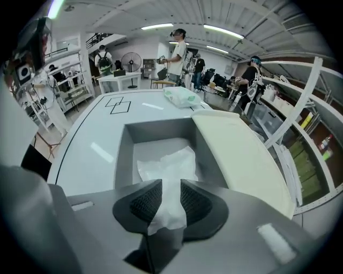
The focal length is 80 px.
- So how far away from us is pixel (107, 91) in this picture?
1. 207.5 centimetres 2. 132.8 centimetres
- 1.
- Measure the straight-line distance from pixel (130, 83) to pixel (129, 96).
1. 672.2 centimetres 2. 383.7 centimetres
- 2.
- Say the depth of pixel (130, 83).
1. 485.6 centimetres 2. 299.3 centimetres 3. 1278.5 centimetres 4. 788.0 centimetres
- 2.
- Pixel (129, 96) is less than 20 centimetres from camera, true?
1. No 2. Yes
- 1.
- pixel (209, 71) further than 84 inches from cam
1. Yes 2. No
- 1.
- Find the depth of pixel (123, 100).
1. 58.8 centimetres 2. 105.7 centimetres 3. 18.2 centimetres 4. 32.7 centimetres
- 4.
